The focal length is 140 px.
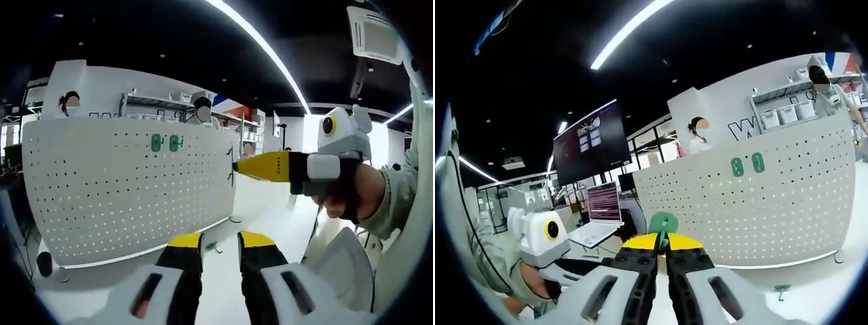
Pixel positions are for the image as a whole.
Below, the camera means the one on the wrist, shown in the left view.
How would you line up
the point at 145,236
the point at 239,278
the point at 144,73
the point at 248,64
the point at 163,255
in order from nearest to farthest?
1. the point at 163,255
2. the point at 239,278
3. the point at 145,236
4. the point at 144,73
5. the point at 248,64

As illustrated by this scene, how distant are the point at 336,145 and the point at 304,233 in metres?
0.489

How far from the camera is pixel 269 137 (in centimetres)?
535.1

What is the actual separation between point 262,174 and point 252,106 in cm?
552.3

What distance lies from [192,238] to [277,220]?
599 mm

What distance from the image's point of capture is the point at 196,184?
1.429 feet

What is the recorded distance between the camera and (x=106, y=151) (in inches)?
9.17

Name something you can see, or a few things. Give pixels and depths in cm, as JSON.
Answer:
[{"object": "small loose green hook", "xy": [211, 246], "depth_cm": 39.6}, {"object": "white perforated mounting plate", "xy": [128, 196], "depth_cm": 28.5}]

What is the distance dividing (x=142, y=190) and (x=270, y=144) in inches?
218.08

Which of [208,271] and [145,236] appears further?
[145,236]

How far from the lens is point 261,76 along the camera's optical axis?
2968 millimetres

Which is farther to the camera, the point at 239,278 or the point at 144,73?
the point at 144,73

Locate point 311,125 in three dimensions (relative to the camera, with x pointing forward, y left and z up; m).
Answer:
(4.664, -3.672, 1.586)

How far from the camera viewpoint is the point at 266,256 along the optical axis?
6.7cm

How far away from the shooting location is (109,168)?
0.797ft

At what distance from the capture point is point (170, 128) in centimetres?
34.4

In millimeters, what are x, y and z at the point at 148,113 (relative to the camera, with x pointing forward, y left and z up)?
(2469, 1411, 1038)

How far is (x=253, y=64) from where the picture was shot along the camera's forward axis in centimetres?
249.9
